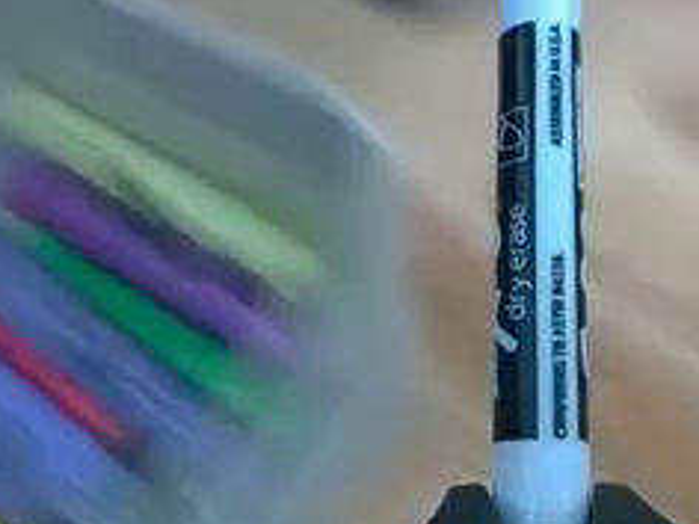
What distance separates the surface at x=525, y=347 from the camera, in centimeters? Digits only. 9.3
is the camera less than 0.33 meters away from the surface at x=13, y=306 yes
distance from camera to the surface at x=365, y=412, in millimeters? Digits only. 227
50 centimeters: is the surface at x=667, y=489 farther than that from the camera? no
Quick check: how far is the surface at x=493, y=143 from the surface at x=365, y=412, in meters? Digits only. 0.095
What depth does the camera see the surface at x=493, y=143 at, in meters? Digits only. 0.279
